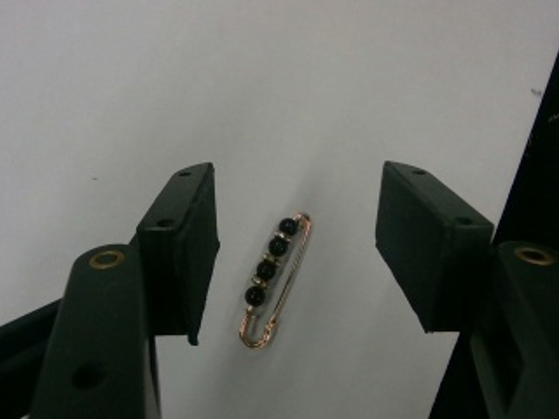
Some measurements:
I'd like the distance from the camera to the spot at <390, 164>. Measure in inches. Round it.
4 inches
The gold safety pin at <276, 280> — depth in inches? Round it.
6 inches
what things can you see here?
a beaded safety pin, black gripper jaws, a pale surface
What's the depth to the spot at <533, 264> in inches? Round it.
3 inches
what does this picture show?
a black gripper's open jaws on either side of a gold-toned safety pin decorated with black beads on a pale surface.
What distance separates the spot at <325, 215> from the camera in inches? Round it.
6 inches
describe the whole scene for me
a gold-toned safety pin with four dark beads lies on a plain, pale surface. two black gripper fingers reach in from the left and right, with the pin between them in the view. there's also a dark area along the right edge.
